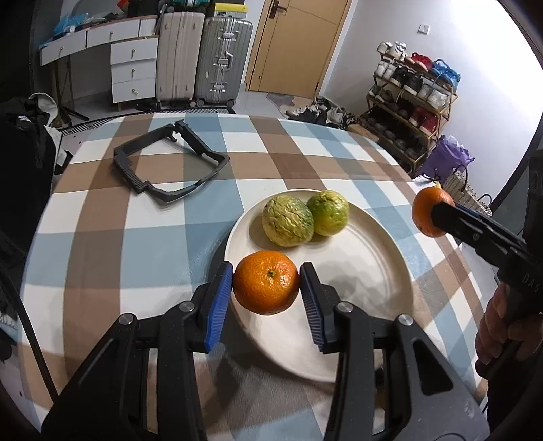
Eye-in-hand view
Find how much deeper the spot at <100, 227> is than the spot at <101, 278> in this image. Give it in meters.
Answer:
0.031 m
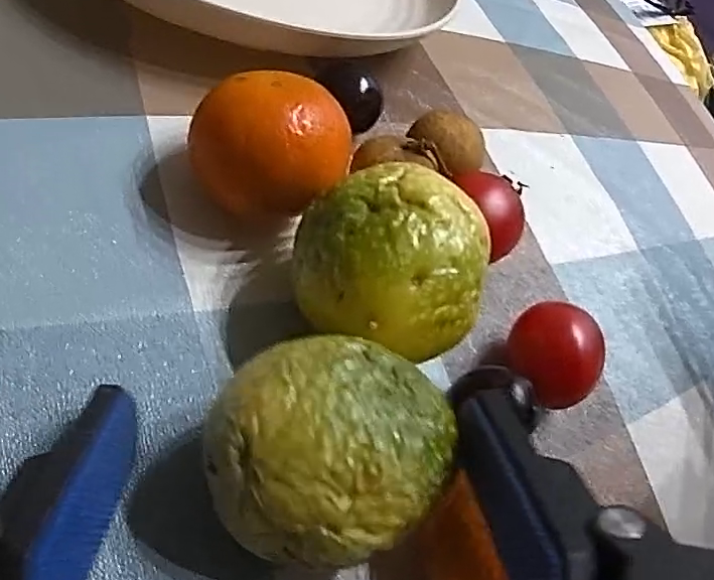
Find how much deeper the spot at <346, 146> is than the spot at <568, 498> in this image. Give it in meters.
Answer:
0.072 m
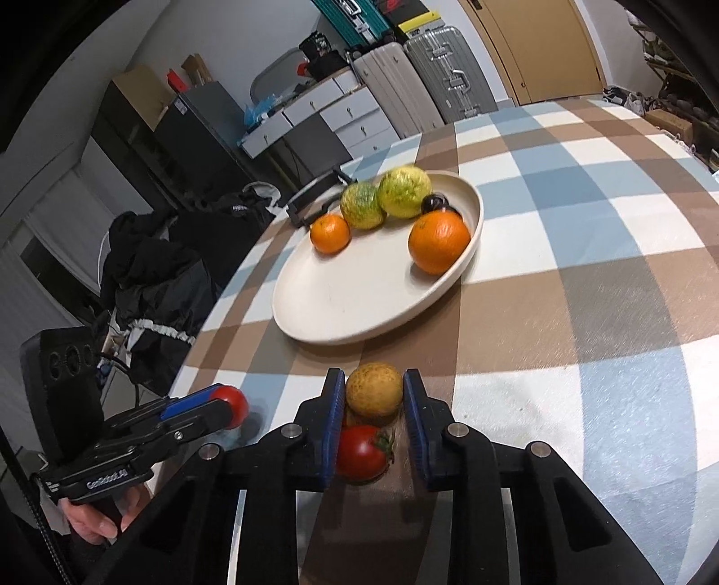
Find how much deeper the spot at <360, 165> is than the spot at <587, 216> in this image. Give it in meters.
Answer:
0.323 m
